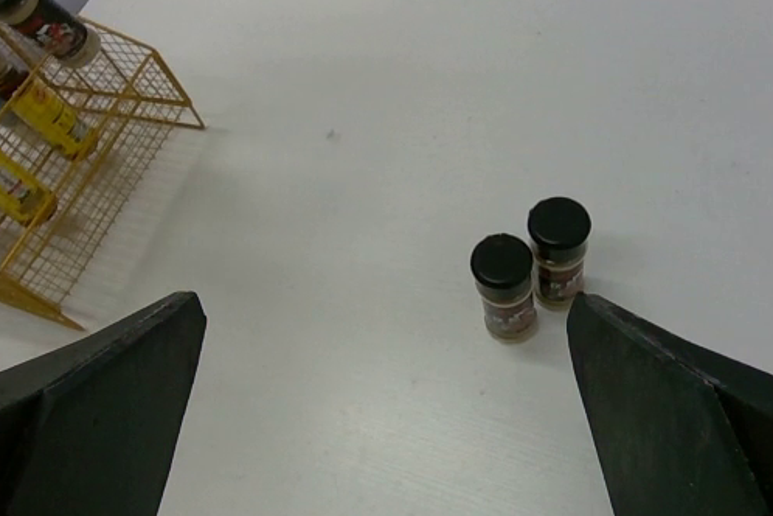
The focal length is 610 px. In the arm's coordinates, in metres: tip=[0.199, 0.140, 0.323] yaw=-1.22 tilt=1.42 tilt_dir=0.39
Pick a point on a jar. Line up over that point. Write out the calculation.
Jar: at (502, 261)
Going straight down, the gripper lands at: (496, 496)
Error right in the image ~ 0.024 m
Error up in the image ~ 0.127 m
Image right, in the arm's axes = (cos(yaw), sin(yaw)) = (cos(-1.22), sin(-1.22)) = (0.344, -0.939)
Image up, in the arm's axes = (-sin(yaw), cos(yaw)) = (0.939, 0.344)
Move = error right * image right + error up * image up = 0.024 * (0.344, -0.939) + 0.127 * (0.939, 0.344) = (0.128, 0.021) m
Target = tip + move = (0.199, 0.140) + (0.128, 0.021) = (0.327, 0.161) m
Distance to move = sqrt(0.128**2 + 0.021**2) = 0.130 m
Lined up before moving (within 0.02 m)? 0.130 >= 0.02, so no
